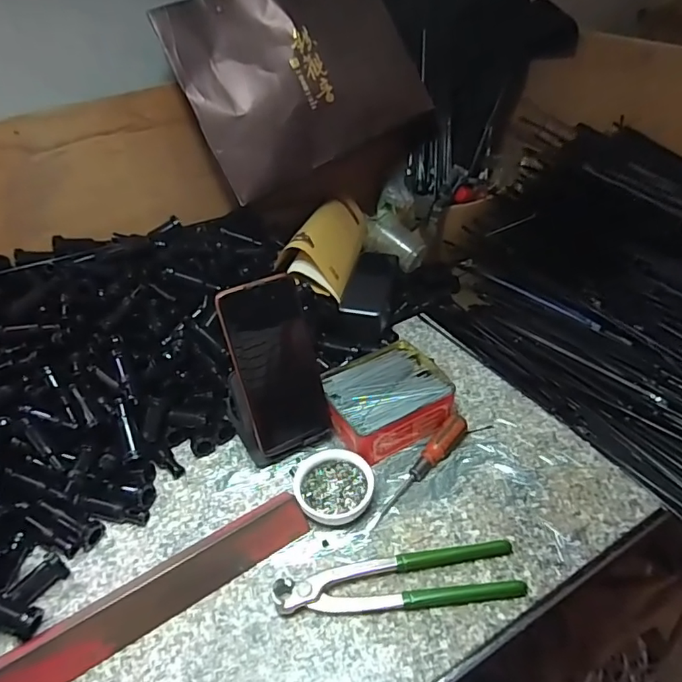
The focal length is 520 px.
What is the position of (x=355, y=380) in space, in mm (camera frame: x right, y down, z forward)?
(16, 42, 564)

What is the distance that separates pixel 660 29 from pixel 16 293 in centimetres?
117.3

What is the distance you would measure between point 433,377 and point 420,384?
0.017 metres

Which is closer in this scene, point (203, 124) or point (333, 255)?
point (203, 124)

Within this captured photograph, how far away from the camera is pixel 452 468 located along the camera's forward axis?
517 mm

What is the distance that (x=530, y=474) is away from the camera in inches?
19.99

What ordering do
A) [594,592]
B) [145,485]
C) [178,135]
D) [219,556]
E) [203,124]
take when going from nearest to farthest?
[219,556], [145,485], [203,124], [178,135], [594,592]

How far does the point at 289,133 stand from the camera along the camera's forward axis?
2.062 ft

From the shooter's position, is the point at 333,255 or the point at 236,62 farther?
the point at 333,255

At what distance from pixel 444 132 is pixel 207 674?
2.346 ft

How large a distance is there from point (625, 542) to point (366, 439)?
0.248 metres

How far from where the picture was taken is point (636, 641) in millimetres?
808

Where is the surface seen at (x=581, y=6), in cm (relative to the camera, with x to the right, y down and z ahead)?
(46.2, -64.2, 102.0)

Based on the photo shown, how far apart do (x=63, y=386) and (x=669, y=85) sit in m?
0.789

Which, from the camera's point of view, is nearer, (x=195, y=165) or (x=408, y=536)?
(x=408, y=536)

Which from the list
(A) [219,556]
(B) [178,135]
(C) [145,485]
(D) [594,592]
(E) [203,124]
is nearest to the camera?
(A) [219,556]

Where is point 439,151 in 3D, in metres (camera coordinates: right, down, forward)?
(0.143, -0.274, 0.763)

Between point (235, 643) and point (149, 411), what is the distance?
0.235 m

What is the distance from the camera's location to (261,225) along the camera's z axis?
2.517 feet

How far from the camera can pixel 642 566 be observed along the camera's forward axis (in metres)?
0.804

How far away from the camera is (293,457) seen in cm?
53.8

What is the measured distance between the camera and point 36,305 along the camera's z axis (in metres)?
0.587

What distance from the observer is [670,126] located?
0.669 m
